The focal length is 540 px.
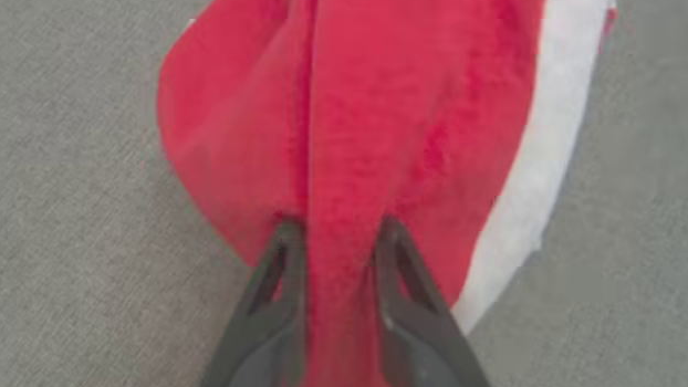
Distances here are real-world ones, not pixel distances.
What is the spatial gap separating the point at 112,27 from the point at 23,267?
0.103 metres

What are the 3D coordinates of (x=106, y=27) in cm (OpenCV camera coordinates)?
(-10.1, -7.0, 22.8)

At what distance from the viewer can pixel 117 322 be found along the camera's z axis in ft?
0.635

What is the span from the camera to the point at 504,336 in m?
0.206

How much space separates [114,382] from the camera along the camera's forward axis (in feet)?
0.619

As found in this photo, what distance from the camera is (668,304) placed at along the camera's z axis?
0.221 m

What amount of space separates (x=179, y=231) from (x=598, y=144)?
0.175 m

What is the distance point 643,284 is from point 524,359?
6.1 cm

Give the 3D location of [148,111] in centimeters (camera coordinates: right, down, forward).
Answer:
(-7.7, -3.2, 21.6)

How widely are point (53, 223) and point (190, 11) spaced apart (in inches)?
4.01

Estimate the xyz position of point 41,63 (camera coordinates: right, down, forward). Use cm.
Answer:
(-12.5, -5.3, 22.3)

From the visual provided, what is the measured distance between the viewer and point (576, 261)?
0.218 m

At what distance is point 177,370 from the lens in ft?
0.625

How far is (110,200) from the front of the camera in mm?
206

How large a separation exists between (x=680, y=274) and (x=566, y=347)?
0.062m

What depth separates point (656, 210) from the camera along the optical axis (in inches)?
9.02

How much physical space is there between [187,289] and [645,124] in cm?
20.4

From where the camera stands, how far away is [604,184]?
0.228 meters
